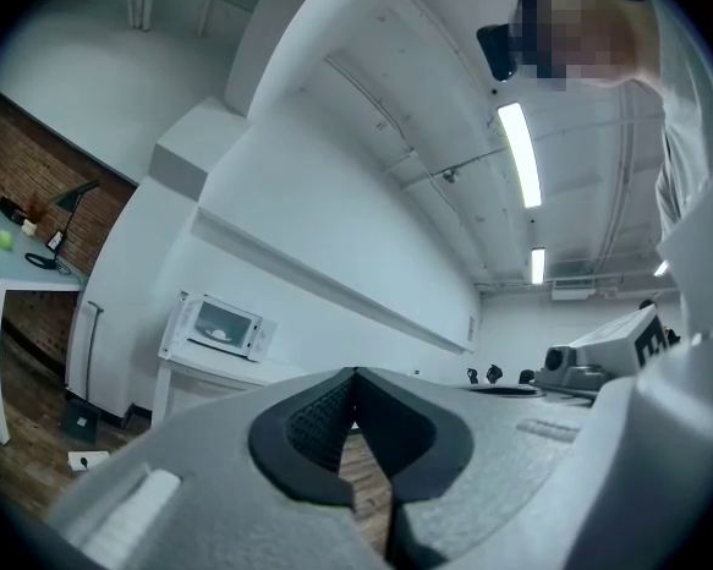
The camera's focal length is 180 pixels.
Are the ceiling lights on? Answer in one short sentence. Yes, the ceiling lights are on.
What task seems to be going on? Unclear; the gripper isn't holding anything
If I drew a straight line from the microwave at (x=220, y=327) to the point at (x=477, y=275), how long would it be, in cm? Roughly 466 cm in a straight line.
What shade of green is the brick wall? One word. Brown
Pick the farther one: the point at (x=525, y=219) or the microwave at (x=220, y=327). It's the point at (x=525, y=219).
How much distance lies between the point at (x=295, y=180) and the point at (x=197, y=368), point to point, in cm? approx 143 cm
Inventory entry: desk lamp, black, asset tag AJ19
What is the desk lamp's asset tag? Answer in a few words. Asset tag AJ19
